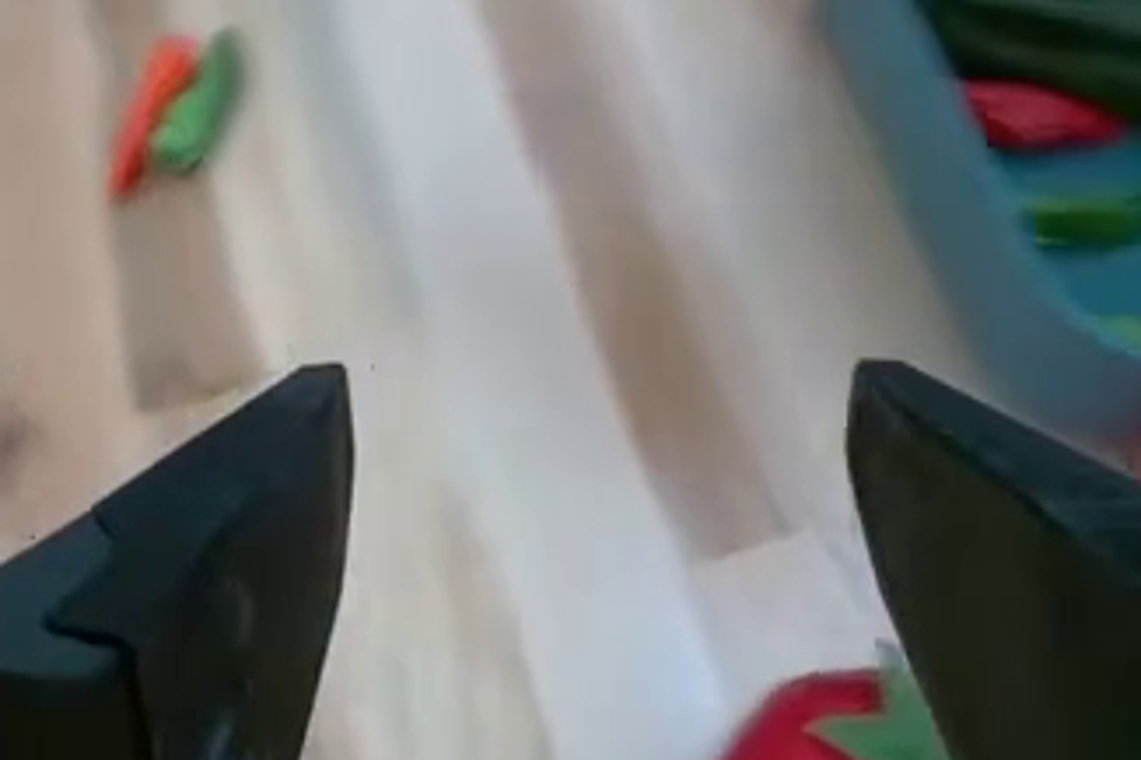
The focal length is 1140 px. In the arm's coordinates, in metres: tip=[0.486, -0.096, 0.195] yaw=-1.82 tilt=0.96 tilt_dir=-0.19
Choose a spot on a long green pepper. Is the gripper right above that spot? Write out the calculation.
Long green pepper: at (197, 113)
Spot straight below the gripper: (616, 757)
Error right in the picture ≈ -0.121 m
Error up in the picture ≈ 0.184 m
Picture right, in the arm's axes = (cos(yaw), sin(yaw)) = (cos(-1.82), sin(-1.82)) = (-0.247, -0.969)
Picture up, in the arm's axes = (-sin(yaw), cos(yaw)) = (0.969, -0.247)
Move = error right × picture right + error up × picture up = -0.121 × (-0.247, -0.969) + 0.184 × (0.969, -0.247) = (0.208, 0.072) m
Target = tip + move = (0.486, -0.096) + (0.208, 0.072) = (0.694, -0.024) m
Length of the move = √(0.208² + 0.072²) = 0.220 m
Lined up (within 0.02 m)? 0.220 ≥ 0.02, so no
